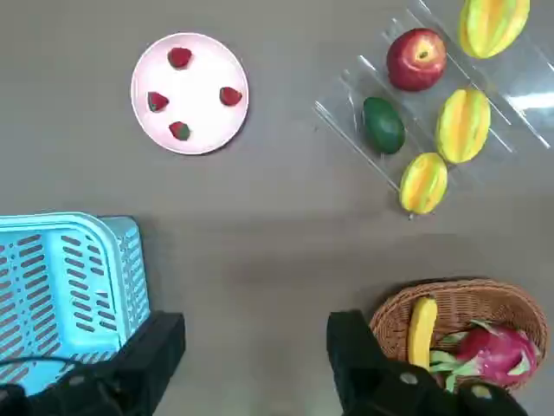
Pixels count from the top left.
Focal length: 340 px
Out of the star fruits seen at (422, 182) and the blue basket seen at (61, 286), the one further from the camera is the blue basket.
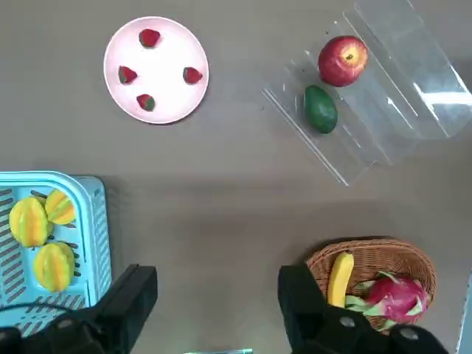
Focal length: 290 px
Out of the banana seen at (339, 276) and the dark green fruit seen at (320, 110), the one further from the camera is the banana.
